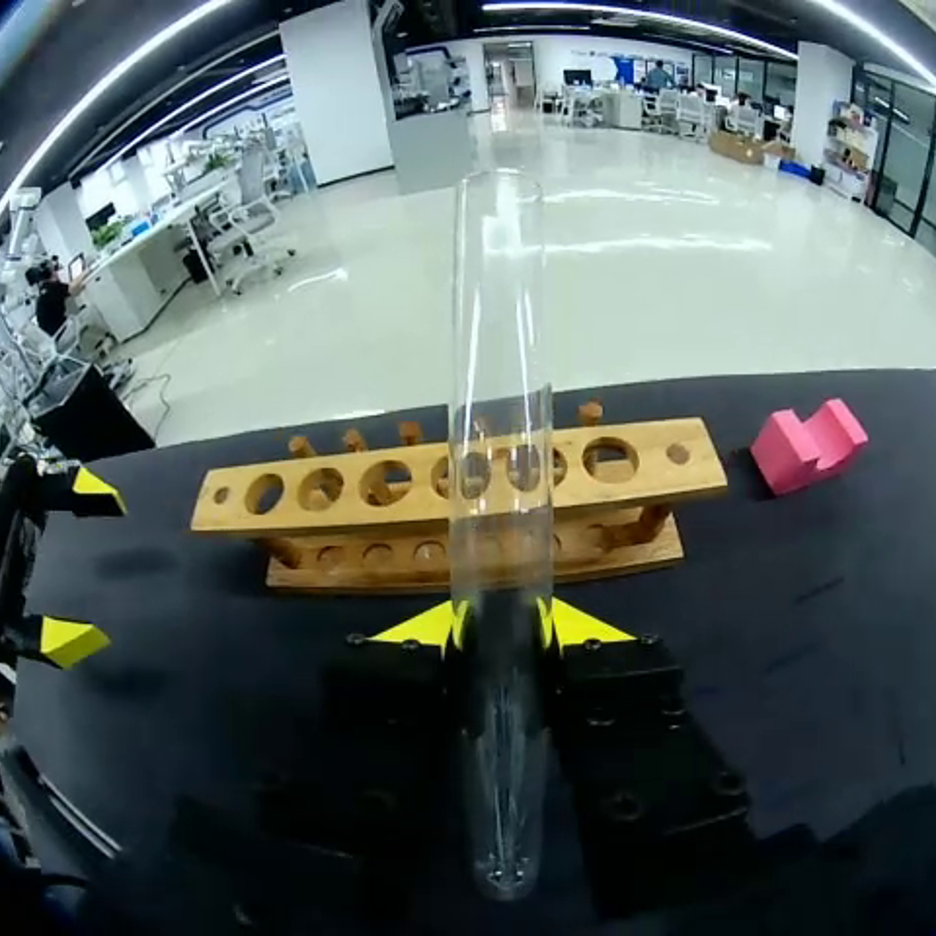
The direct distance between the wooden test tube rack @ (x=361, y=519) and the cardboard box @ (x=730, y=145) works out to 245.4 inches.
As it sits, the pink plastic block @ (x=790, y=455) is 1.5 inches tall.
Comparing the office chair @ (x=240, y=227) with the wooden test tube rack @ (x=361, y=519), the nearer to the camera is the wooden test tube rack.
